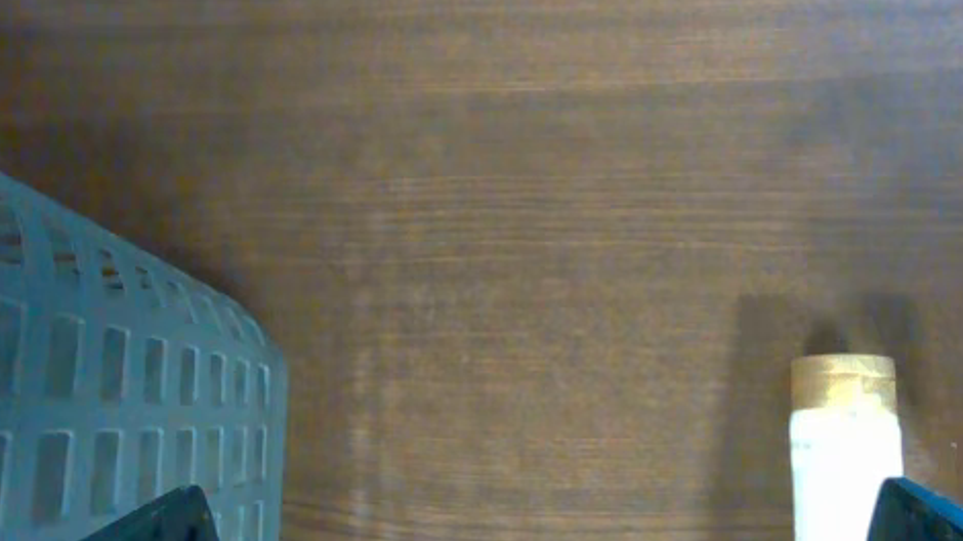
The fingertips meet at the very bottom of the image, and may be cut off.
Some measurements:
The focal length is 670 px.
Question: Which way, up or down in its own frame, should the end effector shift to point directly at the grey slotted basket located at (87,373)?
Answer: In the end effector's frame, the vertical direction toward the grey slotted basket located at (87,373) is down.

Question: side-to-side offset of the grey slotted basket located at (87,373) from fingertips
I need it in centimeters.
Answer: For the grey slotted basket located at (87,373): 15.1cm left.

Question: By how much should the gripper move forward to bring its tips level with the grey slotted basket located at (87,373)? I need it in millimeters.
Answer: 111mm along the approach axis.

